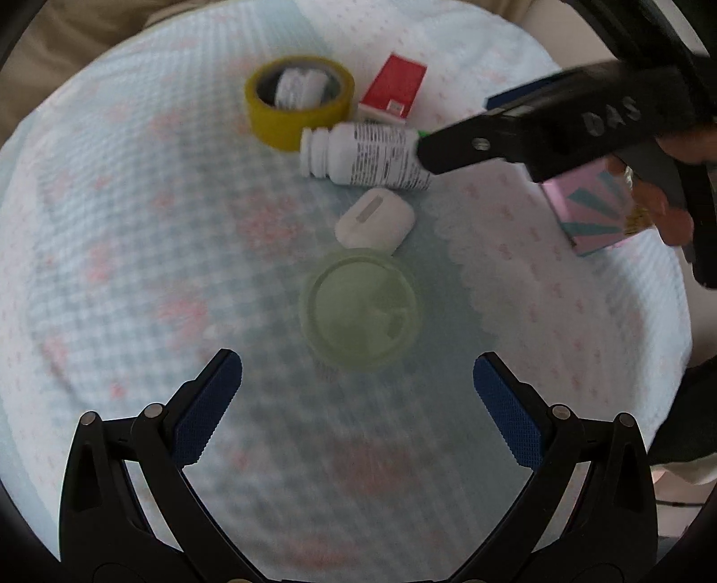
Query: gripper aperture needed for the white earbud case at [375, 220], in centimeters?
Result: 4.1 centimeters
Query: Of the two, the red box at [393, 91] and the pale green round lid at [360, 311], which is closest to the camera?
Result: The pale green round lid
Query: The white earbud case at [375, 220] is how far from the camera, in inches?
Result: 7.0 inches
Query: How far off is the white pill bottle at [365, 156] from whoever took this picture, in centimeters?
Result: 17.7 centimeters
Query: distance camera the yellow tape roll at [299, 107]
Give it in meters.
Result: 0.178 meters
